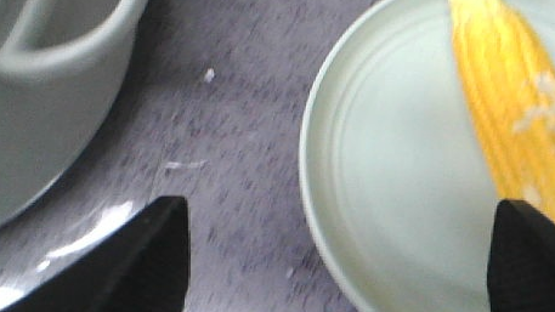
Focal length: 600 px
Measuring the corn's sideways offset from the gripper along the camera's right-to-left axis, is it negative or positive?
Negative.
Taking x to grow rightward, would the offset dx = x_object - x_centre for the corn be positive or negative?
Positive.
